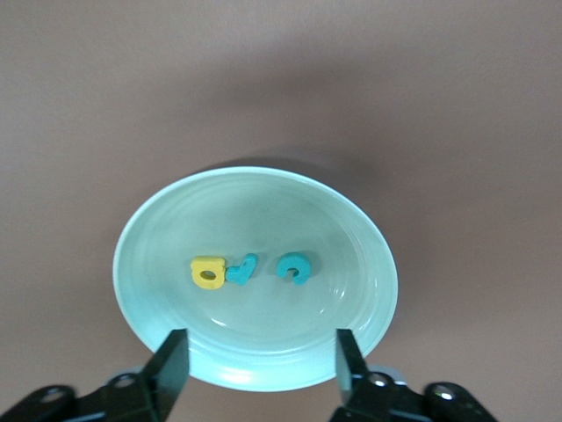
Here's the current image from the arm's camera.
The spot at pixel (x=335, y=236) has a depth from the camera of 23 cm.
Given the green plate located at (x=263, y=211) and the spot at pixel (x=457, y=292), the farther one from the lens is the spot at pixel (x=457, y=292).
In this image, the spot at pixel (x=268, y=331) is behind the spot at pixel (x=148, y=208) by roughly 6 cm.
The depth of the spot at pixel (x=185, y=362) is 15 cm.
